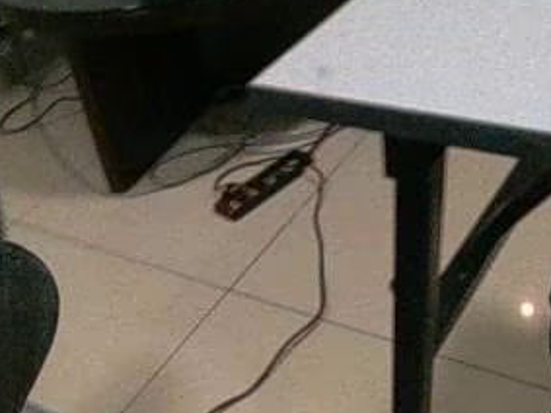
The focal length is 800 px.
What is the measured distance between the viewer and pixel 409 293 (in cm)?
51.1

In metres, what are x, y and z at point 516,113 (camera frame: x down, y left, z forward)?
(-0.042, -0.110, 0.368)

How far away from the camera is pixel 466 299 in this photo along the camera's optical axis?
0.613m

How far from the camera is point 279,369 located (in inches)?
42.72

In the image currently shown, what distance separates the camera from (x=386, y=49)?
0.436m

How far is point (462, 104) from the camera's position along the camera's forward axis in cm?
38.0

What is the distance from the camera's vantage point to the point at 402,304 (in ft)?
1.711

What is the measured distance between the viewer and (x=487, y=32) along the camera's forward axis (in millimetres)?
434

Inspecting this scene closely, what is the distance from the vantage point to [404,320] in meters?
0.530

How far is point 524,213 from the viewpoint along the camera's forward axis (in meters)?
0.595
